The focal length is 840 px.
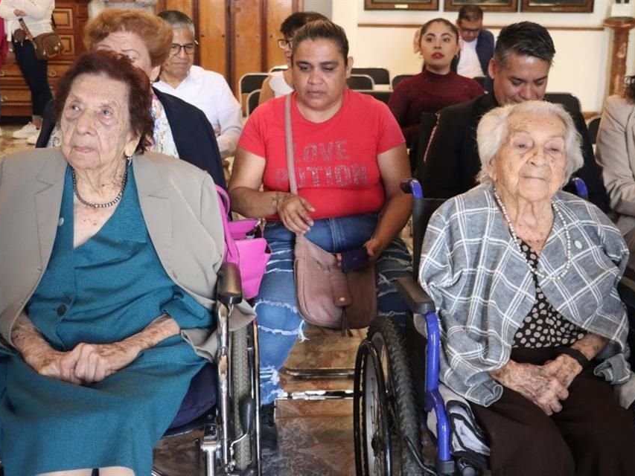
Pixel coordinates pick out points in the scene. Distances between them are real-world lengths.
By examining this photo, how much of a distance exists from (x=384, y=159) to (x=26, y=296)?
4.15ft

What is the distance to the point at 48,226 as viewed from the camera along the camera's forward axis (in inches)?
77.3

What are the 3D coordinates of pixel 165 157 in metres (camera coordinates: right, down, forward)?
(-0.39, -0.21, 2.16)

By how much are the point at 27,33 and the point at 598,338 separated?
7.26 meters

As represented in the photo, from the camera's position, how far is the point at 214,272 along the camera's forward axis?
206 cm

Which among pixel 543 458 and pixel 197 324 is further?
pixel 197 324

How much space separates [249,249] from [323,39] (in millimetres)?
841

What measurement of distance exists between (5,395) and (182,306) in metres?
0.44

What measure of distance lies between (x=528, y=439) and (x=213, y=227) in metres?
0.90

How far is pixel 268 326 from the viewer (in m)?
2.51

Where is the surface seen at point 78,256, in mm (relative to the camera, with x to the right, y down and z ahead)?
(-561, 45, 1982)

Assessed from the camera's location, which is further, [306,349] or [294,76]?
[306,349]

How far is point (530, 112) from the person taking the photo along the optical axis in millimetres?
2084

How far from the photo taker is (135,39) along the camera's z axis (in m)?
2.59

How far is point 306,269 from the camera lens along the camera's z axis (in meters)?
2.54

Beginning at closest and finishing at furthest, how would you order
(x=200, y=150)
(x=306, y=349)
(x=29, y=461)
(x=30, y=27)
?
1. (x=29, y=461)
2. (x=200, y=150)
3. (x=306, y=349)
4. (x=30, y=27)

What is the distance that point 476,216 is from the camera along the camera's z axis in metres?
2.02

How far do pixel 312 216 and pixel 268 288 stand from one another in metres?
0.29

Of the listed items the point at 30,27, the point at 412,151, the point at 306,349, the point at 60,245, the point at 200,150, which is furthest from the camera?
the point at 30,27

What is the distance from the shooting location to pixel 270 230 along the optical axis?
2743 millimetres

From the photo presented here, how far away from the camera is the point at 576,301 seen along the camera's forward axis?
6.52 feet

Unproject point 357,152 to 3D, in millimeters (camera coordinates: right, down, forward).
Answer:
(130, -276, 2724)

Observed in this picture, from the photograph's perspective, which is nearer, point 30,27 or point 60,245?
point 60,245
